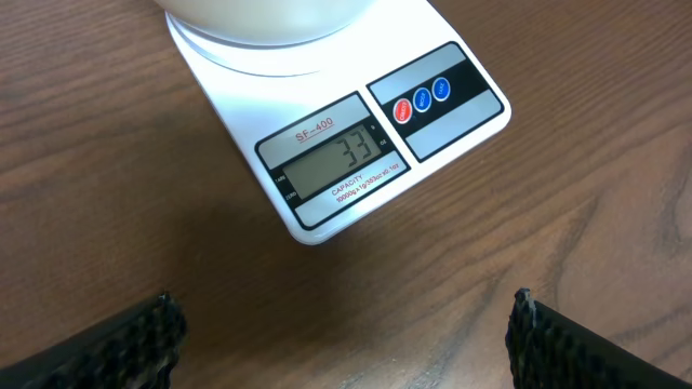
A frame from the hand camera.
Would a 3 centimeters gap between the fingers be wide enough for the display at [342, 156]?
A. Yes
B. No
A
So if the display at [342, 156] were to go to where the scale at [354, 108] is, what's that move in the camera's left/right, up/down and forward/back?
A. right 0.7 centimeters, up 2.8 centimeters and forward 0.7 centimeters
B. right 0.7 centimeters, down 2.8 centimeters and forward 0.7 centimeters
A
